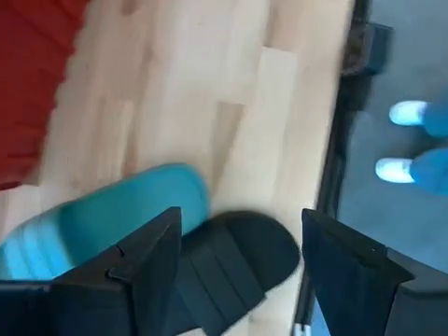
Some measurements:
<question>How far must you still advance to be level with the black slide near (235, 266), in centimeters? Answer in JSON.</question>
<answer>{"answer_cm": 16.3}</answer>
